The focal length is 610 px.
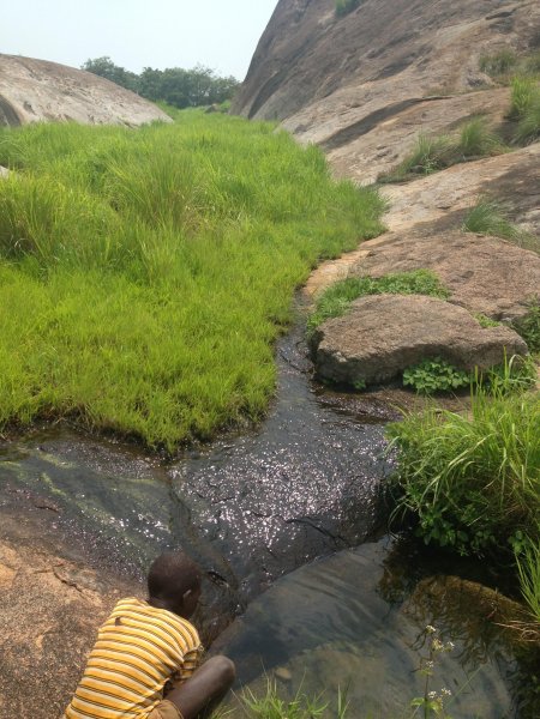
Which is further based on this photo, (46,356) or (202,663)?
(46,356)

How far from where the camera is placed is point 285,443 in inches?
183

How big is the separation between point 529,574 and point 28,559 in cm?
279

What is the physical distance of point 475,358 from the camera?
5379 mm

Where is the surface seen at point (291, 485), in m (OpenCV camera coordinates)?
(0.14, 0.87, 4.22)

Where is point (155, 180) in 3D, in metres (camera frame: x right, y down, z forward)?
(-1.47, -2.29, 7.86)

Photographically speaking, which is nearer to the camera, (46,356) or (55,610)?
(55,610)

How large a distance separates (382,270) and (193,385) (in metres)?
3.22

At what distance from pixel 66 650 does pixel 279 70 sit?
2838 centimetres

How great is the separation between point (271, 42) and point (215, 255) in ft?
94.8

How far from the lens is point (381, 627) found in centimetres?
327

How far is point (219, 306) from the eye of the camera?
20.6ft

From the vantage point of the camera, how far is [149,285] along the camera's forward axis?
656 centimetres

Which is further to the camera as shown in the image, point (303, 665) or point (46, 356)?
point (46, 356)

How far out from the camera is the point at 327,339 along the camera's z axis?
576cm

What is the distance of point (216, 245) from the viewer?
7785 millimetres

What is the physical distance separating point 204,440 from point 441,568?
6.22 ft

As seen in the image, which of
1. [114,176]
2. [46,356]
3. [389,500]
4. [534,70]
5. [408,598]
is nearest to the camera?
[408,598]

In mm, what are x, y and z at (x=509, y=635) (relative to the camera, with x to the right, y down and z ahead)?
(1246, 1440, 3199)

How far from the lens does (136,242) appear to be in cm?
693

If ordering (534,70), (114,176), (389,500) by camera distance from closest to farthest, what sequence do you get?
1. (389,500)
2. (114,176)
3. (534,70)

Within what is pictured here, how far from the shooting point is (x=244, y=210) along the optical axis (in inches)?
362

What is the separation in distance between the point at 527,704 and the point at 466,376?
289cm
